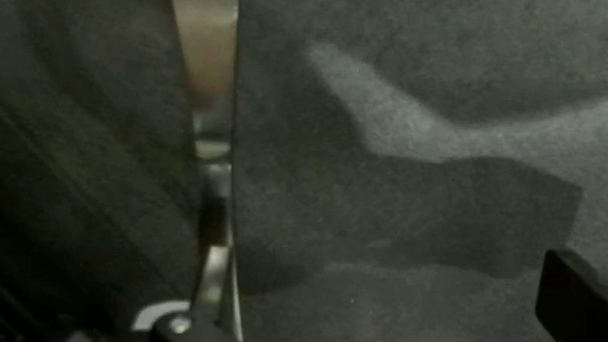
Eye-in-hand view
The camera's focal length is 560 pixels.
Any idea how far the surface at x=265, y=11 is from the knife at x=213, y=108? A rough figure will do.
Approx. 3 centimetres
How far from the camera would you say the knife at x=213, y=108 is? A rough figure will do.
Approx. 16 centimetres
From the camera, how far is the surface at x=225, y=37? A rough figure will do.
Approx. 15 centimetres
I want to know how far the surface at x=495, y=37 is from the surface at x=376, y=102. A rough figure will do.
Approx. 3 centimetres
9 centimetres — is the surface at x=21, y=137 closer than that to the camera? Yes or no?
No
Give me the range from the camera to the surface at x=281, y=275. A rough figure will do.
Approx. 18 centimetres
distance camera the surface at x=376, y=102
A rough figure will do.
Approx. 16 centimetres
What's the distance to the surface at x=164, y=174 from the camera position? A rough figure will do.
Approx. 16 centimetres
